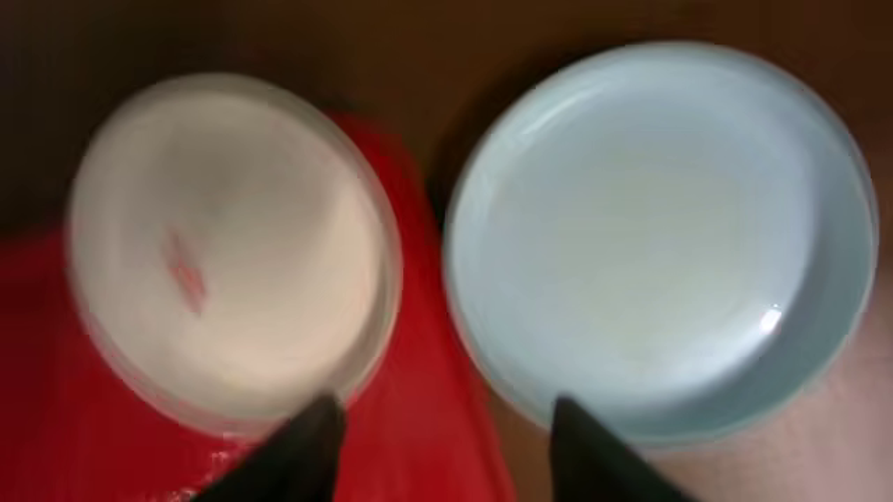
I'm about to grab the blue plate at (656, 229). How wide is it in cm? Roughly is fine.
19 cm
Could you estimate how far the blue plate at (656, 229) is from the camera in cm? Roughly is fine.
23 cm
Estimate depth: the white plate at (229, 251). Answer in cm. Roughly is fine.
27 cm
